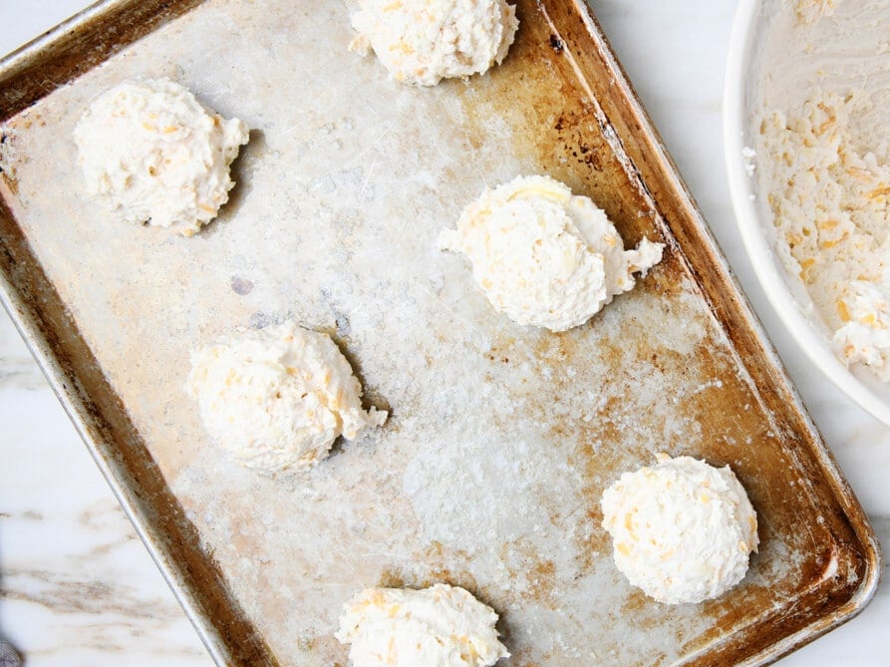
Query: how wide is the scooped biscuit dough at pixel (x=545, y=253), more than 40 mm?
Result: yes
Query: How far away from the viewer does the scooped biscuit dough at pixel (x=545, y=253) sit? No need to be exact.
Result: Roughly 392 mm.
